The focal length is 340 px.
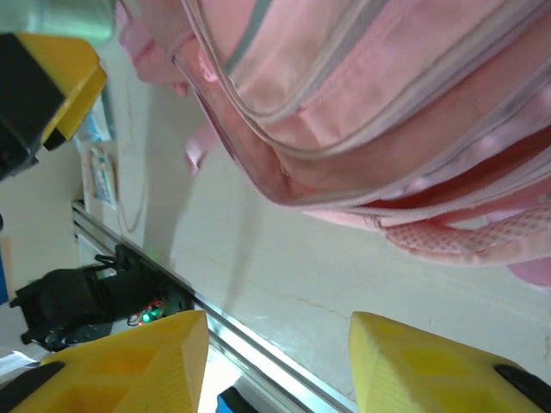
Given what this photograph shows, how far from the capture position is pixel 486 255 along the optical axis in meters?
0.13

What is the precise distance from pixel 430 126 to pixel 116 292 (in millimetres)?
419

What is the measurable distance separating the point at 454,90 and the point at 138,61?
320mm

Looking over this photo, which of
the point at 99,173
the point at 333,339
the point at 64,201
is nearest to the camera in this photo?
the point at 333,339

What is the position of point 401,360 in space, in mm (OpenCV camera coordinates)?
(25, 31, 66)

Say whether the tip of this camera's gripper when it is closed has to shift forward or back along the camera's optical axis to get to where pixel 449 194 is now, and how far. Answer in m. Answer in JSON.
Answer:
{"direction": "forward", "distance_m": 0.053}

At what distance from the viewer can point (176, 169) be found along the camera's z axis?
39.5cm

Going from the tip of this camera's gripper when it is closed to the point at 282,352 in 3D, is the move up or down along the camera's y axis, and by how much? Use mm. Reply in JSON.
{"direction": "down", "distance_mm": 106}

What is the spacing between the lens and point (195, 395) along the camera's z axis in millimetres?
84

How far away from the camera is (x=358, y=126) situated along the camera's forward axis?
0.512ft

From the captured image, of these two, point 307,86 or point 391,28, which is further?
point 307,86

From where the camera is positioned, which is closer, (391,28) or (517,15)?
(517,15)

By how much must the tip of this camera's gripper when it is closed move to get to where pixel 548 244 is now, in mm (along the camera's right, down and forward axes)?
(96, -20, 25)

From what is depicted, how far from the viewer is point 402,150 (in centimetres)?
15.3

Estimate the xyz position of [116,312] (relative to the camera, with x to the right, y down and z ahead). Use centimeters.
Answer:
(-19.8, 13.7, 42.5)

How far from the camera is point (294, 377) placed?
314mm

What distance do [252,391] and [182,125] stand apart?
0.30 meters

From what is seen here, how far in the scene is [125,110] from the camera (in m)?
0.46

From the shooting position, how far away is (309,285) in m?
0.28

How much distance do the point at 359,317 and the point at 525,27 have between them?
4.45 inches

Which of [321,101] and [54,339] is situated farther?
[54,339]

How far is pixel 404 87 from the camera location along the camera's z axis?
0.14 metres

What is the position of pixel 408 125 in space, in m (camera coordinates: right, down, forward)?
(0.060, -0.036, 0.149)

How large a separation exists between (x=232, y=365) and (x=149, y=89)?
33.9 cm

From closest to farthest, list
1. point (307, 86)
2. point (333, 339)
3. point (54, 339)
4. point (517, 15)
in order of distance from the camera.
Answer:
point (517, 15) < point (307, 86) < point (333, 339) < point (54, 339)

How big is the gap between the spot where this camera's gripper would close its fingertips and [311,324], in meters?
0.21

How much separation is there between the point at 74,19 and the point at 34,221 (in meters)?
0.41
